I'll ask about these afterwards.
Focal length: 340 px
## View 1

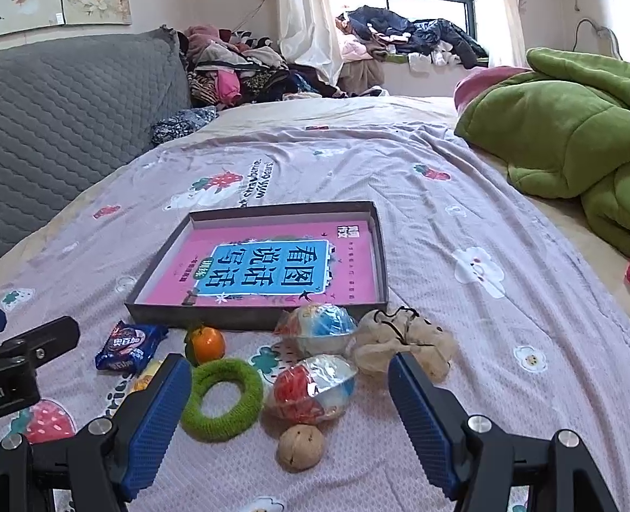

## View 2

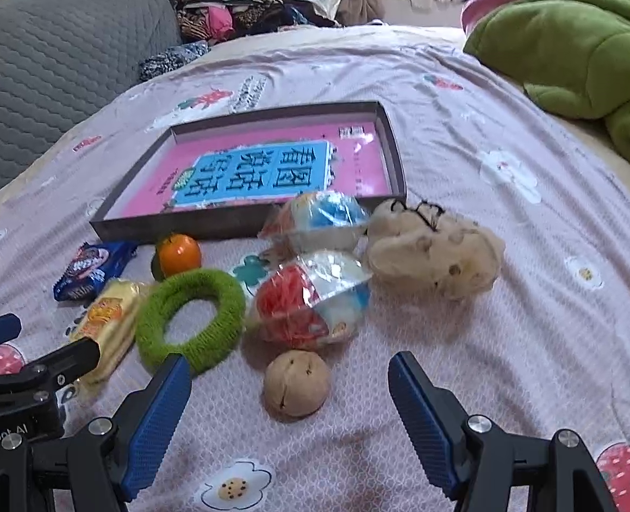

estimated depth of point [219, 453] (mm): 137
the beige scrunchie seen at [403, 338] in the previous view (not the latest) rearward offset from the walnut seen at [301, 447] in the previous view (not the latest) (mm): 48
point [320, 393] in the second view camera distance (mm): 150
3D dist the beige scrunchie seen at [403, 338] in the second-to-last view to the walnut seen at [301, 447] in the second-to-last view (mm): 112
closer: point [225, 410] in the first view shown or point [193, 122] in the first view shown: point [225, 410] in the first view shown
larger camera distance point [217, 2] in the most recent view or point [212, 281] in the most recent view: point [217, 2] in the most recent view
